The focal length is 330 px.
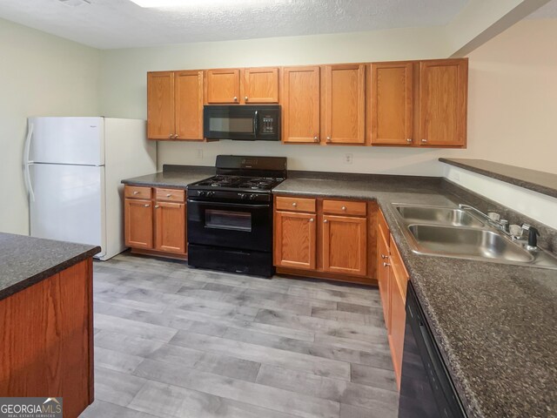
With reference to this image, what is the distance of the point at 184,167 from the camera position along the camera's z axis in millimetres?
4125

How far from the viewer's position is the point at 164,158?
4195 mm

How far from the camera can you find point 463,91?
289 centimetres

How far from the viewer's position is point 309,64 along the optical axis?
346 cm

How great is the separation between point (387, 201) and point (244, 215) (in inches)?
53.6

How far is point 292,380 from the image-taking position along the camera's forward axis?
1.88m

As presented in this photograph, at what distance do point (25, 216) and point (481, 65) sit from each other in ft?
16.0

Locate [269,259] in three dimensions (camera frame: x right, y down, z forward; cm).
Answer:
(-9, 49, 322)

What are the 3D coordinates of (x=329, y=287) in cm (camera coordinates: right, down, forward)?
(48, 74, 310)

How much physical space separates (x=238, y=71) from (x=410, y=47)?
173 cm

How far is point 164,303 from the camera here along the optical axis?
2.74 m

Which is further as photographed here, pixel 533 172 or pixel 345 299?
pixel 345 299

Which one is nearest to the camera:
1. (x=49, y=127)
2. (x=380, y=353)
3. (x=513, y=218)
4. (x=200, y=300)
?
(x=513, y=218)

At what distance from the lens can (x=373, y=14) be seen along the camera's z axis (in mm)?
2904

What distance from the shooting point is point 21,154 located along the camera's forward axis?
345 centimetres

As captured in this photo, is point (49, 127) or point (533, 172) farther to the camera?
point (49, 127)

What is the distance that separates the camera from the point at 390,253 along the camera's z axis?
204 cm

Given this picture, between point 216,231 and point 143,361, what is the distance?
149cm

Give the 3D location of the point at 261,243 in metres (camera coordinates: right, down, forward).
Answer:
(-0.16, 0.33, 3.21)

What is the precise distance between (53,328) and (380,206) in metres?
2.10

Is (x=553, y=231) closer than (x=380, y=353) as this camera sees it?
Yes

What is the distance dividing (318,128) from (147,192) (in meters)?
1.93

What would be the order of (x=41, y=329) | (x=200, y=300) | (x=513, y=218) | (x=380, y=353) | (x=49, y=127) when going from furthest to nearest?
(x=49, y=127)
(x=200, y=300)
(x=380, y=353)
(x=513, y=218)
(x=41, y=329)
